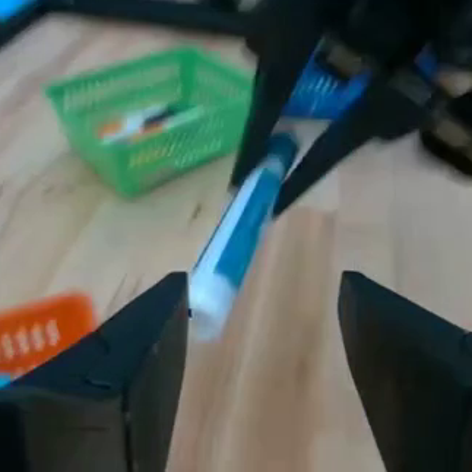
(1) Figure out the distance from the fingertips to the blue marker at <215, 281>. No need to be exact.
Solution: 5 cm
